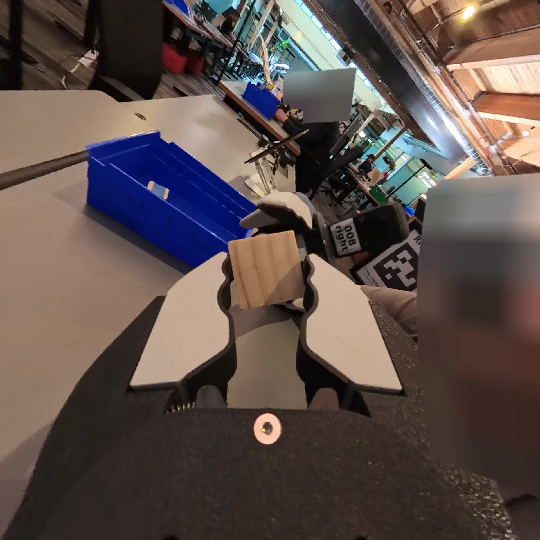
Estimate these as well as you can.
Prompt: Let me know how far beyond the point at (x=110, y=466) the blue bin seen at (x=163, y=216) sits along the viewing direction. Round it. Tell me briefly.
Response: Approximately 33 centimeters.

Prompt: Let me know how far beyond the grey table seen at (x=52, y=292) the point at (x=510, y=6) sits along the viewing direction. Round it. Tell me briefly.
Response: Approximately 278 centimeters.

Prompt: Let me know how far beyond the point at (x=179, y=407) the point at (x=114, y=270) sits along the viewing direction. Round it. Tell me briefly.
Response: Approximately 28 centimeters.

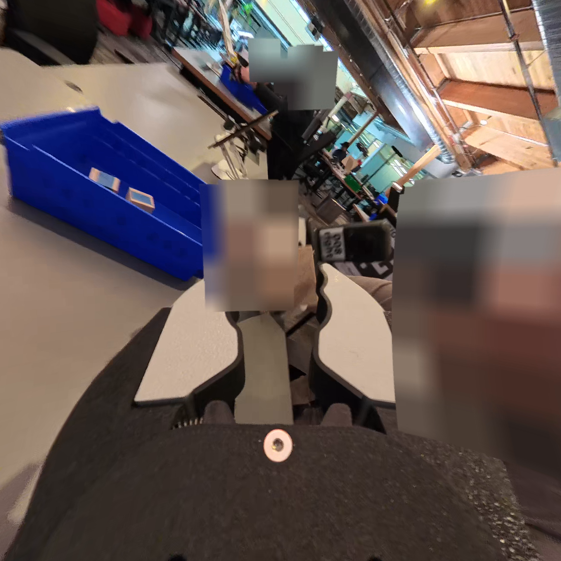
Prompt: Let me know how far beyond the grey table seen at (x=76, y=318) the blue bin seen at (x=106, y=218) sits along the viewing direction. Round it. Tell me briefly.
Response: Approximately 6 centimeters.

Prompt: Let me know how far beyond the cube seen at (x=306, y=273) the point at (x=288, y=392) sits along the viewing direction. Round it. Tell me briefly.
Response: Approximately 30 centimeters.

